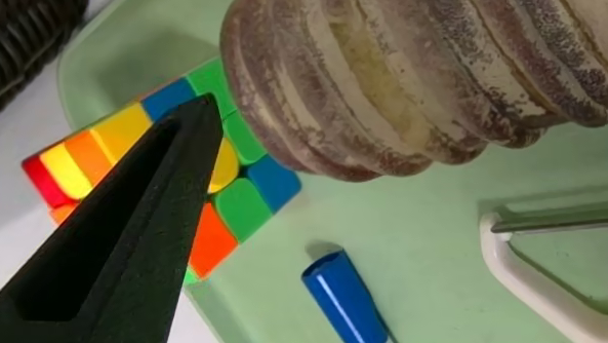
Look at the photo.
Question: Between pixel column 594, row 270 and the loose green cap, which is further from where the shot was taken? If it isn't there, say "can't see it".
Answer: can't see it

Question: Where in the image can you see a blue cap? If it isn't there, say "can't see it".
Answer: column 346, row 305

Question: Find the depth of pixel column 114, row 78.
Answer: The estimated depth of pixel column 114, row 78 from the camera is 28.3 centimetres.

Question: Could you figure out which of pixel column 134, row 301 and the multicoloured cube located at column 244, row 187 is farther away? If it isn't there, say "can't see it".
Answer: Given pixel column 134, row 301 and the multicoloured cube located at column 244, row 187, the farther one from the lens is the multicoloured cube located at column 244, row 187.

